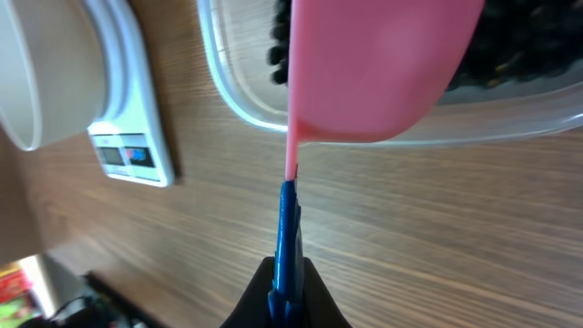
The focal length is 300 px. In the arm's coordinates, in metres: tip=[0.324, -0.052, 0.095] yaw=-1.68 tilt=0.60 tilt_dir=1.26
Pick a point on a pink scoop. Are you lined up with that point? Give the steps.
Pink scoop: at (365, 65)
Going straight down, the gripper lands at: (389, 175)
Error right in the image ≈ 0.015 m, after correcting for the viewing angle (in raw pixels, the point is left of the landing spot)
Error up in the image ≈ 0.063 m
Image right, in the arm's axes = (cos(yaw), sin(yaw)) = (cos(-1.68), sin(-1.68)) = (-0.109, -0.994)
Image up, in the arm's axes = (-sin(yaw), cos(yaw)) = (0.994, -0.109)
Move = error right × image right + error up × image up = 0.015 × (-0.109, -0.994) + 0.063 × (0.994, -0.109) = (0.061, -0.022) m
Target = tip + move = (0.324, -0.052) + (0.061, -0.022) = (0.385, -0.074) m
Length of the move = √(0.061² + (-0.022)²) = 0.065 m
Lined up (within 0.02 m)? 0.065 ≥ 0.02, so no
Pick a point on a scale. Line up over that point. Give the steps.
Scale: at (126, 136)
Going straight down, the gripper lands at: (389, 175)
Error right in the image ≈ -0.285 m
Error up in the image ≈ -0.011 m, after correcting for the viewing angle (in raw pixels, the point is above the landing spot)
Image right, in the arm's axes = (cos(yaw), sin(yaw)) = (cos(-1.68), sin(-1.68)) = (-0.109, -0.994)
Image up, in the arm's axes = (-sin(yaw), cos(yaw)) = (0.994, -0.109)
Move = error right × image right + error up × image up = -0.285 × (-0.109, -0.994) + (-0.011) × (0.994, -0.109) = (0.020, 0.284) m
Target = tip + move = (0.324, -0.052) + (0.020, 0.284) = (0.344, 0.232) m
Length of the move = √(0.020² + 0.284²) = 0.285 m
Lined up already (within 0.02 m)? 0.285 ≥ 0.02, so no
